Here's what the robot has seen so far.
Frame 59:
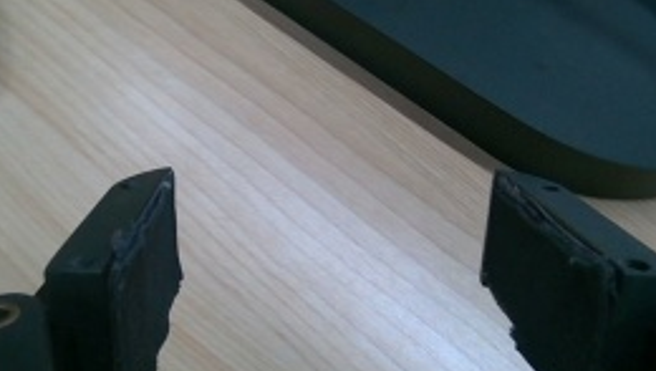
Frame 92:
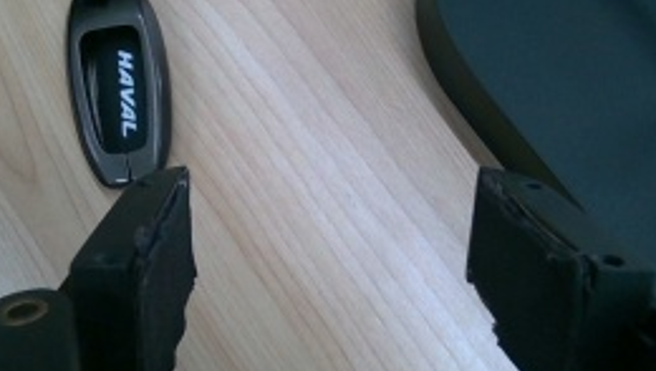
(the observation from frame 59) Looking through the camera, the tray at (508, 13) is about 10.2 inches away.
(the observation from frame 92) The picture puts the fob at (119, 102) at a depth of 8.5 inches.
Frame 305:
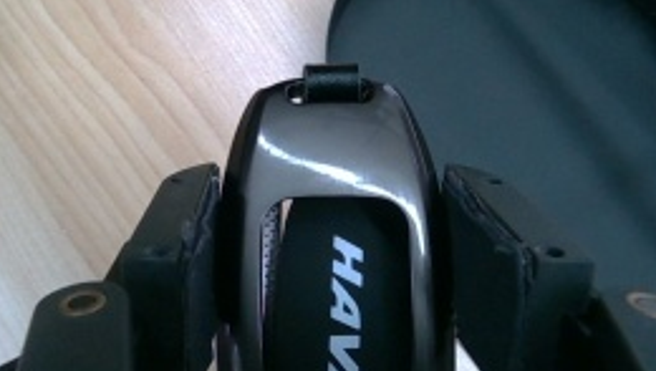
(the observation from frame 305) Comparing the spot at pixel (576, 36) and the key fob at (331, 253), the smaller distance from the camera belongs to the key fob at (331, 253).
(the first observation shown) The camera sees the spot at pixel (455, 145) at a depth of 9.1 inches.
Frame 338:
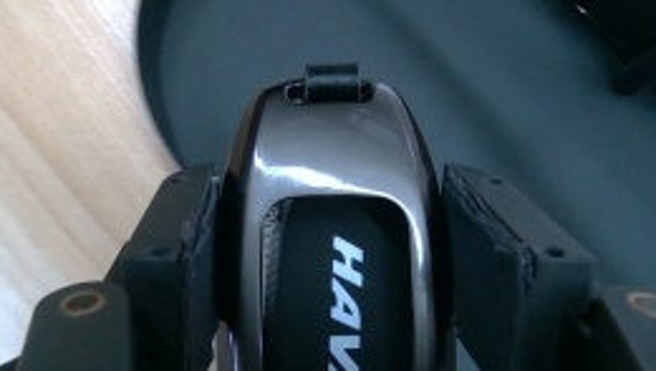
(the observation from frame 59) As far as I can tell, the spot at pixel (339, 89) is 9.4 inches from the camera.
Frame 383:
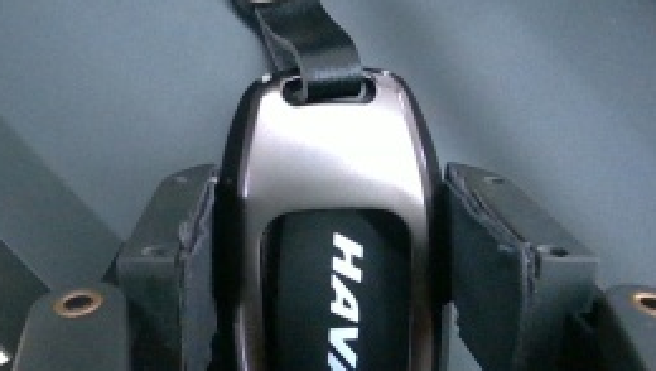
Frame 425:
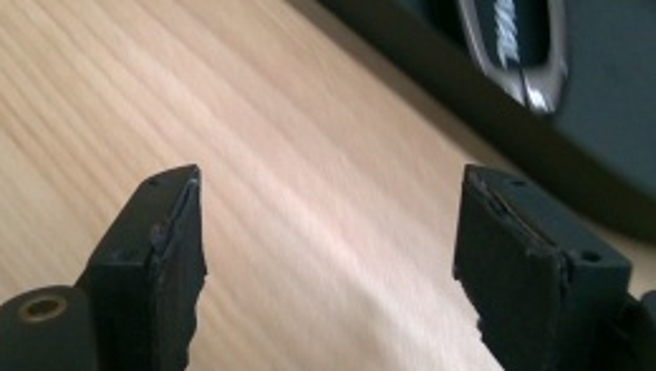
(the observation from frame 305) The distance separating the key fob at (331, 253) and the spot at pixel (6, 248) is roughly 7.6 inches.
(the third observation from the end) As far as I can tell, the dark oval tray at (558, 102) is 8.1 inches from the camera.
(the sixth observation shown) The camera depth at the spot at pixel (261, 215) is 6.6 inches.
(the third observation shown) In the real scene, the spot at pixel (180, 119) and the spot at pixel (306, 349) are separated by 6.8 inches, point to point.
